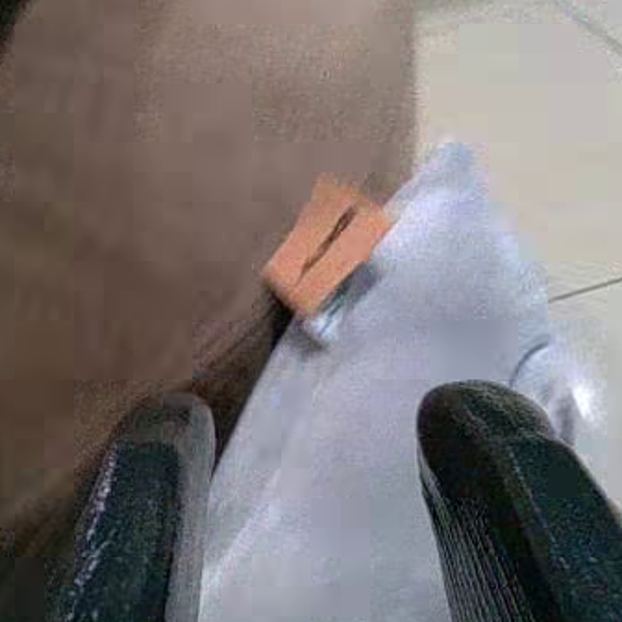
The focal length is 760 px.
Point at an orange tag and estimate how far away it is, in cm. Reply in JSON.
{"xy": [326, 247], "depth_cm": 27.2}
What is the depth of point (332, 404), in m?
0.250
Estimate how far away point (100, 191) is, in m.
0.284
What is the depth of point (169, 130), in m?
0.303
